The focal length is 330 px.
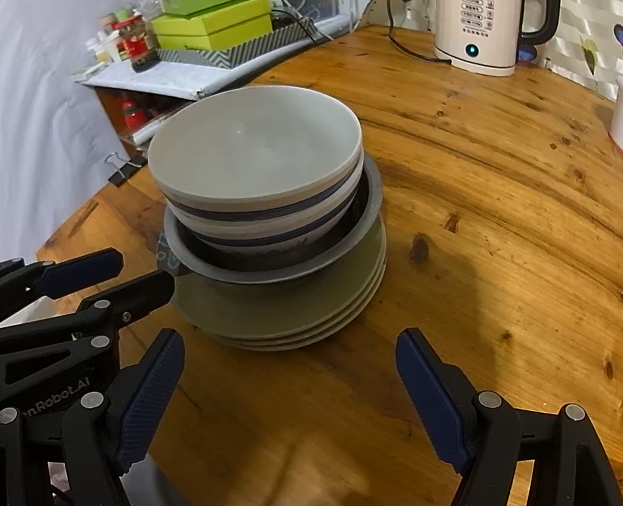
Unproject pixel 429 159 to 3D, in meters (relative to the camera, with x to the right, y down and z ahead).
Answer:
(0.111, -0.086, 0.281)

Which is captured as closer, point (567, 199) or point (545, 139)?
point (567, 199)

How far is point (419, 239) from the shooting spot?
0.23 metres

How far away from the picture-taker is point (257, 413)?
169 millimetres

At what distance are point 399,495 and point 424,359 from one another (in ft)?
0.33

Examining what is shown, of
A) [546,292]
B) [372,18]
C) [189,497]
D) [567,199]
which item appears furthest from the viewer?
[372,18]

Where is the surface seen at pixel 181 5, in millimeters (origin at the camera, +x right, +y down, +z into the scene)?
(-223, -443, 423)

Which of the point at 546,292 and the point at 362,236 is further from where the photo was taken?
the point at 546,292

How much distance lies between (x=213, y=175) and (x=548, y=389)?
9.19 inches

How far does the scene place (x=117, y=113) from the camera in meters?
0.90

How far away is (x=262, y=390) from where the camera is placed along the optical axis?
17.7cm

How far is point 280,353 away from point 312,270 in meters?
0.07

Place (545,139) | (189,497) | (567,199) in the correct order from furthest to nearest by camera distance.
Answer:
1. (545,139)
2. (567,199)
3. (189,497)

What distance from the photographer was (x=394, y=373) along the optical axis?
0.17m

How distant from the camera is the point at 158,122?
0.88 meters

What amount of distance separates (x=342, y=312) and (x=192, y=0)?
0.58 meters

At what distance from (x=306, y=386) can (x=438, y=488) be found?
0.10m

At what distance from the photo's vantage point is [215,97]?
185 mm

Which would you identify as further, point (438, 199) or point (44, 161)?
point (44, 161)

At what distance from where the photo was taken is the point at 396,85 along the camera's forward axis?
37.8 centimetres

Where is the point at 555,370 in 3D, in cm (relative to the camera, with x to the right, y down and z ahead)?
(15.7, 7.5, 15.6)

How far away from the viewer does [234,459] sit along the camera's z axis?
0.500ft

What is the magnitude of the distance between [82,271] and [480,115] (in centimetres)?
40.9
